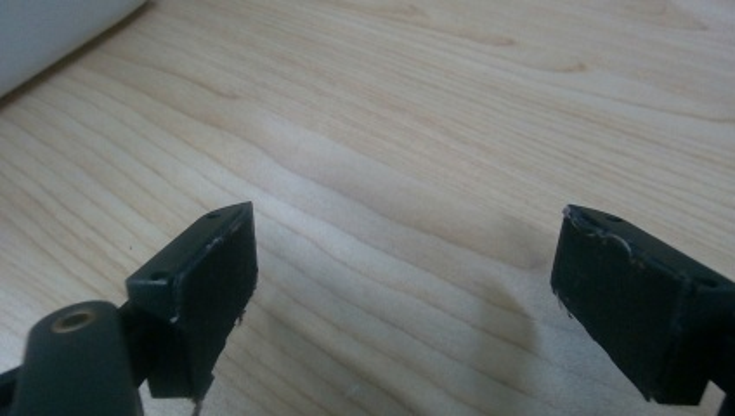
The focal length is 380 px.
Estimate the true distance between the spot at pixel (364,66) and the box at (52,30). Use inches. Tell me briefly.
Around 4.9 inches.
Find out if the box at (52,30) is farther than 4 inches from the camera
Reply YES or NO.
YES.
What distance separates the spot at pixel (262,292) from the camera in inches? Tell me briefly.
Somewhere near 4.4 inches.
Please report the distance between the lens and the spot at pixel (314,328). Use inches. Answer in a sentence.
It's roughly 4.2 inches from the lens.
